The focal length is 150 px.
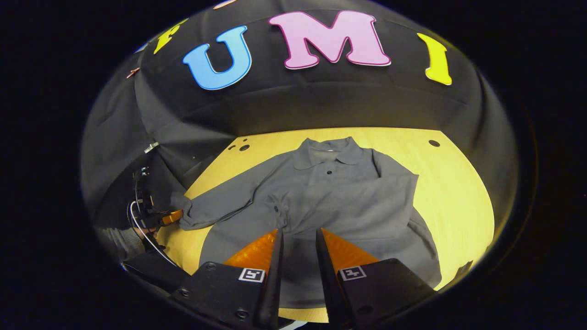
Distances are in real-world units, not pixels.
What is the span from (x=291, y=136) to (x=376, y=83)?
44.8cm

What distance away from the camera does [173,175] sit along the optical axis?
71.8cm

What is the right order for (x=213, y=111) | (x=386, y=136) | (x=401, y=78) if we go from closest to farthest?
(x=401, y=78), (x=386, y=136), (x=213, y=111)

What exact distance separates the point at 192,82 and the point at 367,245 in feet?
2.863

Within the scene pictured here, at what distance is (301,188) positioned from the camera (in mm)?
386

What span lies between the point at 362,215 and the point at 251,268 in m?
0.250

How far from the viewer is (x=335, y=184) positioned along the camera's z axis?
1.200 feet

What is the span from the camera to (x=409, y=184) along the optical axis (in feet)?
0.893

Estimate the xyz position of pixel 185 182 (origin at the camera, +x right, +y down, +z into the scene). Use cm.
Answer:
(-73.0, 10.1, 78.6)

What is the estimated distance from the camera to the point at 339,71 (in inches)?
14.88

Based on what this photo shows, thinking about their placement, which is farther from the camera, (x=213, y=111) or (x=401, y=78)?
(x=213, y=111)

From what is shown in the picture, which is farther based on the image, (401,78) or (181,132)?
(181,132)

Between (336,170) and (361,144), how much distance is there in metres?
0.182

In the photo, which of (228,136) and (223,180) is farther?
(228,136)

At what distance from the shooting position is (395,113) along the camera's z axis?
18.37 inches

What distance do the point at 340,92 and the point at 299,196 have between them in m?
0.437

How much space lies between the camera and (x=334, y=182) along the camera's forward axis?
1.246ft

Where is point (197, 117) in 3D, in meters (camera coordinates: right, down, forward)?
(-0.533, -0.321, 0.634)

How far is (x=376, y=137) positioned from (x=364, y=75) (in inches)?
10.91

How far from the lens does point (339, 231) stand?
0.241m

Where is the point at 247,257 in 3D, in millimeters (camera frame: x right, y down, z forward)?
(-36, 76, 89)

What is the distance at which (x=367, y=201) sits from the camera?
0.928 feet

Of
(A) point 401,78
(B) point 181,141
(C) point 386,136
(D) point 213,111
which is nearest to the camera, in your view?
(A) point 401,78
